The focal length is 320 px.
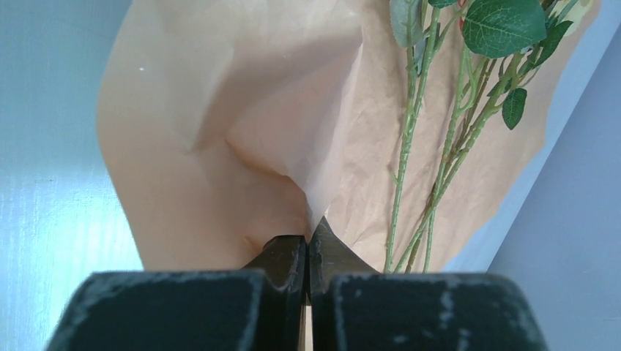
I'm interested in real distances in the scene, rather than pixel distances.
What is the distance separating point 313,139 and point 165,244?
0.078m

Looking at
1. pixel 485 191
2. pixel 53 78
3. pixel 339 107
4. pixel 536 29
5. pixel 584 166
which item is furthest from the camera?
pixel 584 166

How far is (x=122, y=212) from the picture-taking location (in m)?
0.134

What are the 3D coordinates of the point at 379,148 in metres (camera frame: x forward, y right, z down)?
(0.221, 0.048, -0.020)

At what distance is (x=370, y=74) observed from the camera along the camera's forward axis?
18.2cm

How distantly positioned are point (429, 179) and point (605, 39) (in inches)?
23.82

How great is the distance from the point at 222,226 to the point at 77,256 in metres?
0.063

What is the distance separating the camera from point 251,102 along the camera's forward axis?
0.443 feet

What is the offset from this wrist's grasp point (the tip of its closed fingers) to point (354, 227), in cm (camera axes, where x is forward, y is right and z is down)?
(10.1, 3.5, 2.3)

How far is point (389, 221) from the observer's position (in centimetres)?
28.1

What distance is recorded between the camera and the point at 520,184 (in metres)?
0.636

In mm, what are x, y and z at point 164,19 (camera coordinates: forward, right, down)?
(109, -51, -55)

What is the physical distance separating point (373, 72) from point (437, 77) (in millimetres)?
75

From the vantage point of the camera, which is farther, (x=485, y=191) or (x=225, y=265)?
(x=485, y=191)

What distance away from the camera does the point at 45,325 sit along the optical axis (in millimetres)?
133

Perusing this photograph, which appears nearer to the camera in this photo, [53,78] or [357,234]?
[53,78]

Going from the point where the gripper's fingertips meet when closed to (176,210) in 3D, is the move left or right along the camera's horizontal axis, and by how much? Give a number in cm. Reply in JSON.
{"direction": "left", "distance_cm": 5.4}

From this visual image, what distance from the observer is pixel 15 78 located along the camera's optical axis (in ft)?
0.316

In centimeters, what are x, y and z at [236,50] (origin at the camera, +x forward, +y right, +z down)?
(12.4, -3.0, -5.0)

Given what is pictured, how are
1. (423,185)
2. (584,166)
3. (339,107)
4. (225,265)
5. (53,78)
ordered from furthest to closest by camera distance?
(584,166), (423,185), (339,107), (225,265), (53,78)

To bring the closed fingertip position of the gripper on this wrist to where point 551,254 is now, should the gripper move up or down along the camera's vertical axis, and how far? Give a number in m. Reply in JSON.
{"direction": "down", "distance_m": 0.171}

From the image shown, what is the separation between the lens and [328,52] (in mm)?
147

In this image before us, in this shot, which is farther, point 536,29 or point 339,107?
point 536,29

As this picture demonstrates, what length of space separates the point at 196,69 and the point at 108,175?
0.056 meters

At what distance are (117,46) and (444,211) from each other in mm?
368

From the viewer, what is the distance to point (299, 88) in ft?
0.467

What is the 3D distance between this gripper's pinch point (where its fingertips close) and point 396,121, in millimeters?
109
